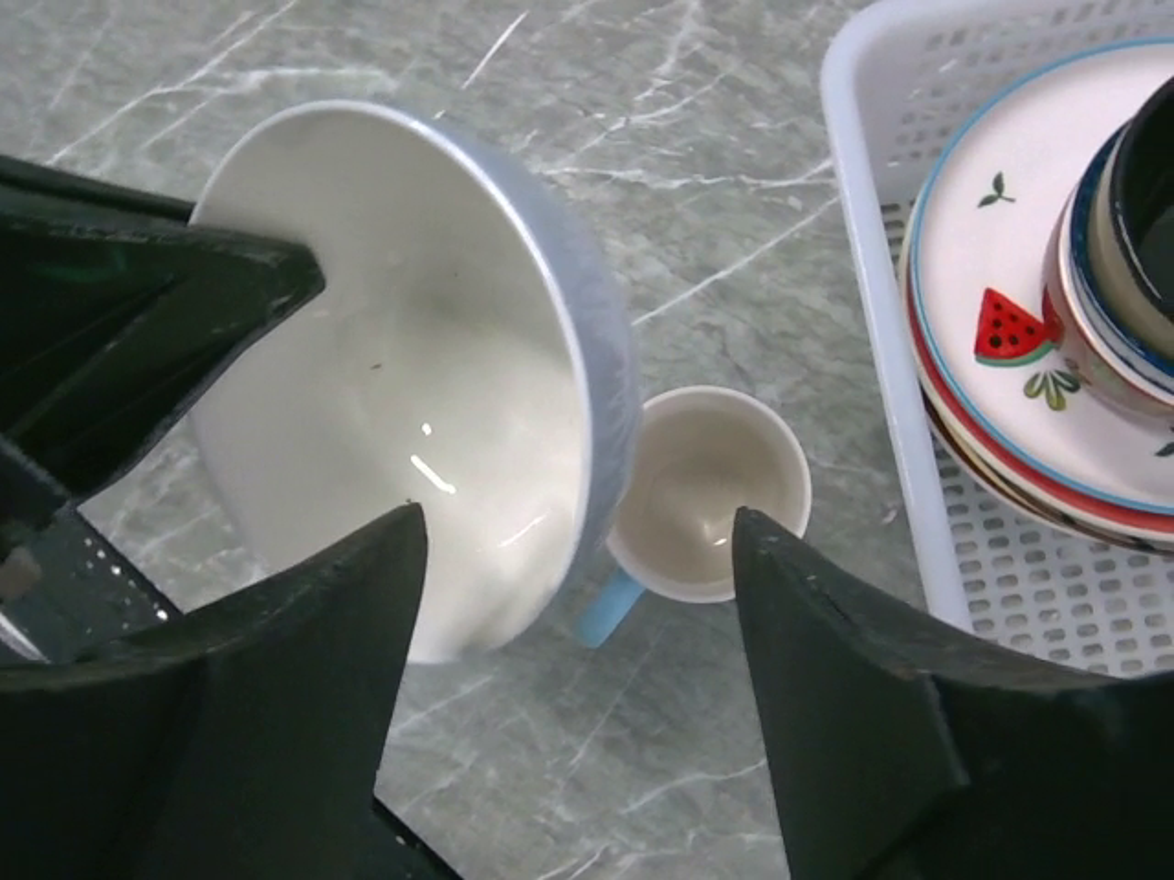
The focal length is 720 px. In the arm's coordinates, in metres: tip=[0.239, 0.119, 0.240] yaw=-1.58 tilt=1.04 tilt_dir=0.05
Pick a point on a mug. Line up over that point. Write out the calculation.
Mug: at (716, 450)
Spot straight below the gripper: (575, 525)
Offset right in the picture ≈ 0.038 m
Offset up in the picture ≈ 0.043 m
Picture right, in the arm's axes = (cos(yaw), sin(yaw)) = (cos(-1.58), sin(-1.58)) = (-0.009, -1.000)
Picture up, in the arm's axes = (-sin(yaw), cos(yaw)) = (1.000, -0.009)
Move = offset right · picture right + offset up · picture up = 0.038 · (-0.009, -1.000) + 0.043 · (1.000, -0.009) = (0.043, -0.038) m
New position = tip + move = (0.239, 0.119) + (0.043, -0.038) = (0.282, 0.081) m
Distance to move = √(0.043² + (-0.038)²) = 0.057 m
Lined up already (within 0.02 m)? 0.057 ≥ 0.02, so no
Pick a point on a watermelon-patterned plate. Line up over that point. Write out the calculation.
Watermelon-patterned plate: at (996, 191)
Spot straight below the gripper: (575, 525)
Offset right in the picture ≈ 0.163 m
Offset up in the picture ≈ 0.153 m
Picture right, in the arm's axes = (cos(yaw), sin(yaw)) = (cos(-1.58), sin(-1.58)) = (-0.009, -1.000)
Picture up, in the arm's axes = (-sin(yaw), cos(yaw)) = (1.000, -0.009)
Move = offset right · picture right + offset up · picture up = 0.163 · (-0.009, -1.000) + 0.153 · (1.000, -0.009) = (0.152, -0.164) m
New position = tip + move = (0.239, 0.119) + (0.152, -0.164) = (0.391, -0.045) m
Distance to move = √(0.152² + (-0.164)²) = 0.224 m
Lined up already (within 0.02 m)? 0.224 ≥ 0.02, so no
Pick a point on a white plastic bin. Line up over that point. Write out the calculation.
White plastic bin: at (910, 65)
Spot straight below the gripper: (575, 525)
Offset right in the picture ≈ 0.123 m
Offset up in the picture ≈ 0.203 m
Picture right, in the arm's axes = (cos(yaw), sin(yaw)) = (cos(-1.58), sin(-1.58)) = (-0.009, -1.000)
Picture up, in the arm's axes = (-sin(yaw), cos(yaw)) = (1.000, -0.009)
Move = offset right · picture right + offset up · picture up = 0.123 · (-0.009, -1.000) + 0.203 · (1.000, -0.009) = (0.202, -0.125) m
New position = tip + move = (0.239, 0.119) + (0.202, -0.125) = (0.441, -0.006) m
Distance to move = √(0.202² + (-0.125)²) = 0.238 m
Lined up already (within 0.02 m)? 0.238 ≥ 0.02, so no
